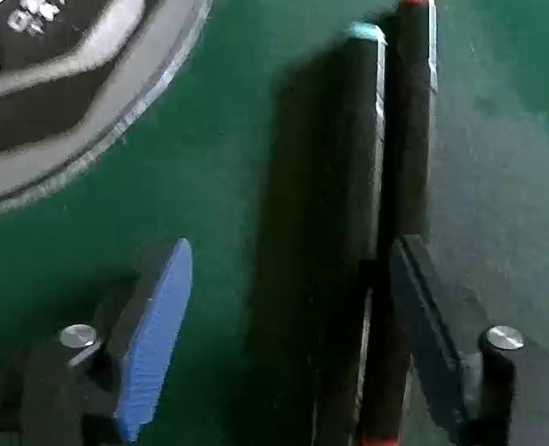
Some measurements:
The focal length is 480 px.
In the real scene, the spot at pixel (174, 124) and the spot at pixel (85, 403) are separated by 9.1 centimeters, point to point.
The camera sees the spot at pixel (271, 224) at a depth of 14.1 centimeters.
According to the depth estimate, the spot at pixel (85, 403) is 6.9 centimeters from the camera.
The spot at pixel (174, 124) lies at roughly 13.8 centimeters from the camera.
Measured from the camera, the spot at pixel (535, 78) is 15.8 centimeters away.
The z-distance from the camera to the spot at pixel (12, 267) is 12.9 centimeters.
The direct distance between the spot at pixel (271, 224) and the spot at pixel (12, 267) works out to 8.0 centimeters.
